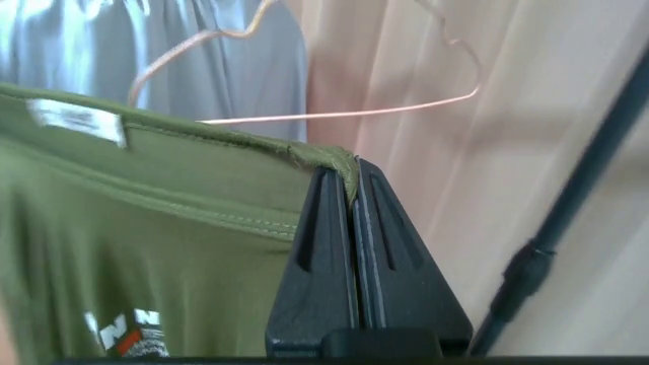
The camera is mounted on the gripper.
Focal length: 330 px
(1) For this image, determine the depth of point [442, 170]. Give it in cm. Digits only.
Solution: 53.4
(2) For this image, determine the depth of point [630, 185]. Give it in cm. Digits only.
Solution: 44.9
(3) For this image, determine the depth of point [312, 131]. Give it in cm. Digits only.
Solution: 59.0
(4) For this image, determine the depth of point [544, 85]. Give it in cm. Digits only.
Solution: 42.9
